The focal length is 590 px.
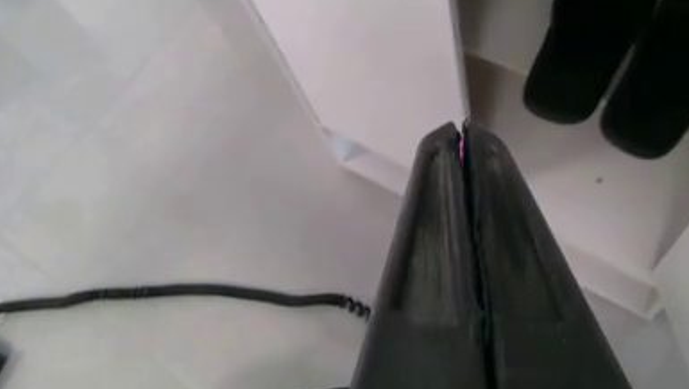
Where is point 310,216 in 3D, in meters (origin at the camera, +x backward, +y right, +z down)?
(-1.018, -0.055, 0.035)

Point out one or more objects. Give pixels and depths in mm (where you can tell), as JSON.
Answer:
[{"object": "floor", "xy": [63, 121], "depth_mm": 1214}, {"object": "cable", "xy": [172, 291]}]

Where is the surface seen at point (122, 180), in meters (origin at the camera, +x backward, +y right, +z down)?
(-1.128, -0.401, -0.028)

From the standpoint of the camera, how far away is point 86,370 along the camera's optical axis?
99.4 centimetres

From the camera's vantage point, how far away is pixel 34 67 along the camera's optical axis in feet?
4.22

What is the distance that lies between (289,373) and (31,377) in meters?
0.42

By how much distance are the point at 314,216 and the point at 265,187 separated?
0.11 meters

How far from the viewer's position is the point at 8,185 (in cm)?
117.4

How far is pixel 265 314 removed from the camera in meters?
0.97

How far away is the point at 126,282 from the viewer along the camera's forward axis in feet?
3.41

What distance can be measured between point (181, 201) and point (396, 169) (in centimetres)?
38.9

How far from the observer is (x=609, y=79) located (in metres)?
0.57

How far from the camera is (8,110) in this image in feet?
4.10

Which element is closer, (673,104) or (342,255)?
(673,104)

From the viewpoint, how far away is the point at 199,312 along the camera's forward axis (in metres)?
0.99

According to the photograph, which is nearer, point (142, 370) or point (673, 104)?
point (673, 104)

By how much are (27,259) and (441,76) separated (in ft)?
2.80

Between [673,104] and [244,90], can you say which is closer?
[673,104]
